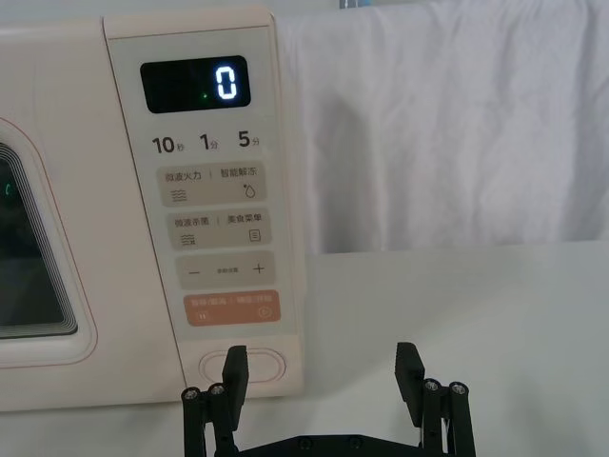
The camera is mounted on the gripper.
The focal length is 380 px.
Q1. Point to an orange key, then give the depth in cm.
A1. <230, 307>, 23.5 centimetres

